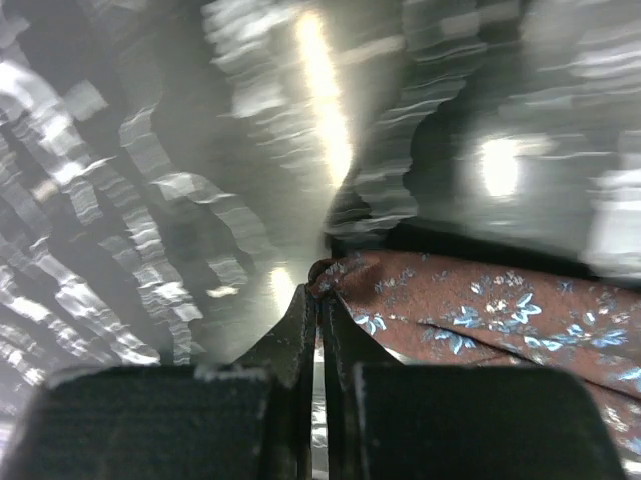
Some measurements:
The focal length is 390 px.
Question: Is the distance from the camera to point x=339, y=348 smaller than the distance from the camera to point x=60, y=226?
Answer: yes

Question: Is the distance from the camera to point x=575, y=290 smaller than the distance from the camera to point x=176, y=314?
Answer: yes

Question: What's the distance from my viewpoint to point x=330, y=109? No need to be exact.
Answer: approx. 5 in

Question: Tell me the distance between the camera and point x=591, y=298. No need to be exact.
Answer: approx. 5 in

Question: Give me the depth of point x=177, y=127. No need to be exact.
Answer: approx. 5 in

Question: how far between point x=330, y=109 and point x=177, y=127
No need to be exact.
Answer: approx. 2 in

